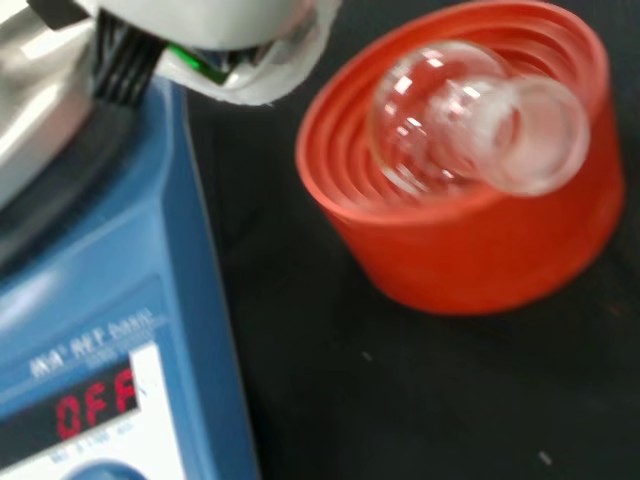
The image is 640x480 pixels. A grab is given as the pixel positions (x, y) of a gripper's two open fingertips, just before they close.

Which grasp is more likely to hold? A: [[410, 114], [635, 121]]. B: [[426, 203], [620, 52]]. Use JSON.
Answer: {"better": "B", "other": "slips"}

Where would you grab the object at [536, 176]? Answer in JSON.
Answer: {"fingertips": [[461, 218], [574, 44]]}

